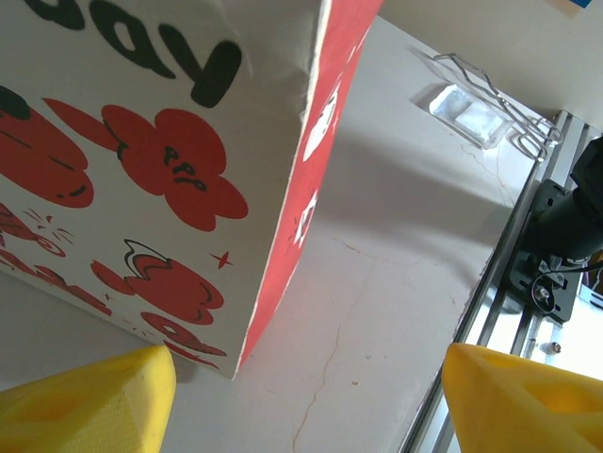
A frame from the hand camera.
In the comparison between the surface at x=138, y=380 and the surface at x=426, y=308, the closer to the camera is the surface at x=138, y=380.
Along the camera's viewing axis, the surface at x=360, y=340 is 30.2 cm out.
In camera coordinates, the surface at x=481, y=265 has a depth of 37.8 cm.
